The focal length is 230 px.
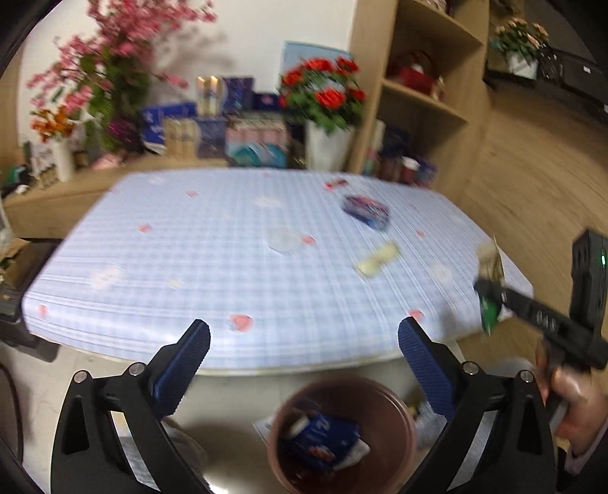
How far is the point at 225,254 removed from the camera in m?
0.371

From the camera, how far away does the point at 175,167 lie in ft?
2.391

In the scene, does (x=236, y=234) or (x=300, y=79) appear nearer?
(x=236, y=234)

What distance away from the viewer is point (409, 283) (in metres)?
0.381

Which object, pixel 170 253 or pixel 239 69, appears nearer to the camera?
pixel 170 253

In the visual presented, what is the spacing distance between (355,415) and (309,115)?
828mm

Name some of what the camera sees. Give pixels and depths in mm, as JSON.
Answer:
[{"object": "round reddish-brown plastic bin", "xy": [342, 433], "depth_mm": 417}]

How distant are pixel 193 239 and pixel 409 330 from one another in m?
0.385

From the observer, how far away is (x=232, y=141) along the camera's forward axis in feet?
2.129

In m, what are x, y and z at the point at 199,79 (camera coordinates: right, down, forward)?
(-0.377, -0.635, 0.619)

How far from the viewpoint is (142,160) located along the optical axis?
2.519 ft

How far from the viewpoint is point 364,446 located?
1.283 feet

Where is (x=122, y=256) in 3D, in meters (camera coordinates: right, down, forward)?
(-0.315, 0.006, 0.323)

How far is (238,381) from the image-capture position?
2.115 ft

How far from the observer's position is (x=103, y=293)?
0.257 meters

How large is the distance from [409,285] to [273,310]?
238mm

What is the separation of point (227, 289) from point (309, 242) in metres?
0.180

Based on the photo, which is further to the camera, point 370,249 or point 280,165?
point 280,165
